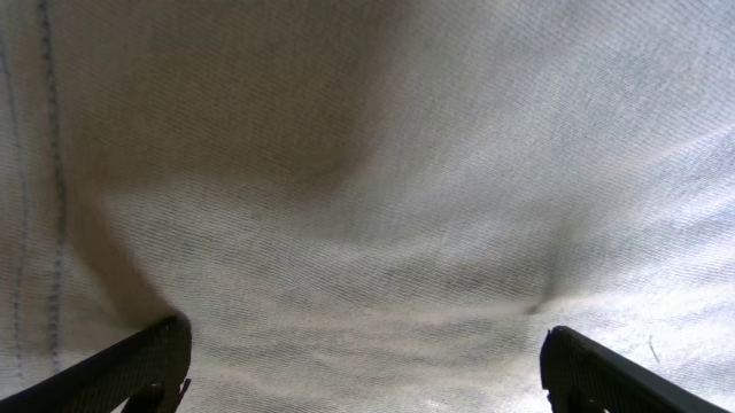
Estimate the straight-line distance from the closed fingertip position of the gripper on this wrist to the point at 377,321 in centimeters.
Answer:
0.8

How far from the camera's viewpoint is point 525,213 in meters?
0.089

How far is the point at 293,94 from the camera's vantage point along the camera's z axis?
0.072m

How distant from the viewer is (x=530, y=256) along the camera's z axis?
9.6 centimetres

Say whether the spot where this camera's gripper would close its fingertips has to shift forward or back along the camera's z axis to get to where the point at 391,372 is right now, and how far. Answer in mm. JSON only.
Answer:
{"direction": "forward", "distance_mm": 18}

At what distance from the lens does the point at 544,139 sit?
3.15 inches

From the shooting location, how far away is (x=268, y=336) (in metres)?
0.102

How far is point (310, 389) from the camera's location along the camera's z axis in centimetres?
11.5

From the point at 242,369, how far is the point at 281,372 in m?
0.011

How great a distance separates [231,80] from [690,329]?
0.484 feet

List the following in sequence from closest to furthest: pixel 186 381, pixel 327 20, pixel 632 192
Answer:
1. pixel 327 20
2. pixel 632 192
3. pixel 186 381

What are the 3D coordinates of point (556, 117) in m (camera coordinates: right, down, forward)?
(0.039, -0.019, 0.078)

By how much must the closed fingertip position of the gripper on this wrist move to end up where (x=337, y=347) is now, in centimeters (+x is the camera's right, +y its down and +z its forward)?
(-0.8, 0.6, 1.1)

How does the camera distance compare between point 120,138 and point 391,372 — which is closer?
point 120,138

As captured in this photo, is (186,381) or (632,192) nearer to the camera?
(632,192)

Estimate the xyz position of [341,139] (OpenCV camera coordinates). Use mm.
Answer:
(-6, -14, 77)

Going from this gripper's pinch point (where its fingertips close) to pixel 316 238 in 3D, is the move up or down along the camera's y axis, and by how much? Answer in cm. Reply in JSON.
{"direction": "up", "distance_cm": 2.7}

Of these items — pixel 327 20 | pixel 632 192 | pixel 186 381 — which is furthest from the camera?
pixel 186 381

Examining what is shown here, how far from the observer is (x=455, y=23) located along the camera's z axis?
68 mm

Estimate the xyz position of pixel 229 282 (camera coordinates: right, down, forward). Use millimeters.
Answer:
(-35, 19, 92)

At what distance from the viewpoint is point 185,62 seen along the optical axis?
0.068 meters

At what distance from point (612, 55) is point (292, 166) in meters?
0.068

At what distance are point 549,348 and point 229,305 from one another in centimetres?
8.2

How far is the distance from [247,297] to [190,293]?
0.046 ft

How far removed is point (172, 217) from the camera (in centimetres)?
8.3

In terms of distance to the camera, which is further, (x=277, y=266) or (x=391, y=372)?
(x=391, y=372)
